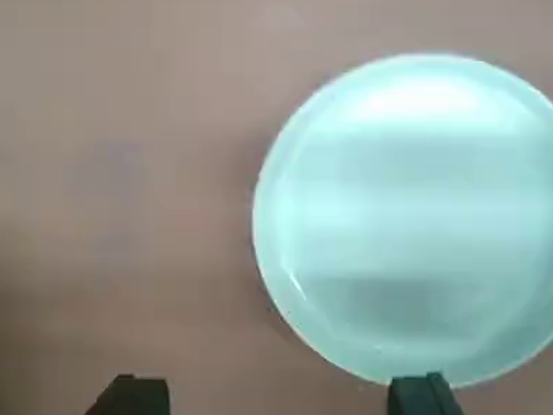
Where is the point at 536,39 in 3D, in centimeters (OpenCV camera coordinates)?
(13.5, -8.8, 27.6)

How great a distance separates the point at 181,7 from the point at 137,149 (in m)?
0.09

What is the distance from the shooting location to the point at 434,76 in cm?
28.7

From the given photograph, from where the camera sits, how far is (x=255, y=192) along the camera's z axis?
0.32 m

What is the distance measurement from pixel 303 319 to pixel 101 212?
140mm

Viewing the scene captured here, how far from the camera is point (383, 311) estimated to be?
0.32 metres

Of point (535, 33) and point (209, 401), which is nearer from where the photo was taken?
point (535, 33)

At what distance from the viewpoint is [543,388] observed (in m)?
0.31

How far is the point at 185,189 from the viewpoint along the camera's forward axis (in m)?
0.33

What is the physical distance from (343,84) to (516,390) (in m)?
0.20

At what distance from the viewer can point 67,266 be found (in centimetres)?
35.9

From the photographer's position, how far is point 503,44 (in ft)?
0.92

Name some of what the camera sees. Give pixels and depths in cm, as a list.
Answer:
- green plate (427, 215): 30.5 cm

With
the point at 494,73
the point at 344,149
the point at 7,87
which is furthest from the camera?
the point at 7,87

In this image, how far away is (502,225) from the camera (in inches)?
11.70

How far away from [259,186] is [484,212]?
4.97 inches

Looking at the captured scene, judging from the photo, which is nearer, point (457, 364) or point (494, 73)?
point (494, 73)

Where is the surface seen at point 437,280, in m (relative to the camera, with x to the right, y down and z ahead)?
(0.093, 0.042, 0.311)
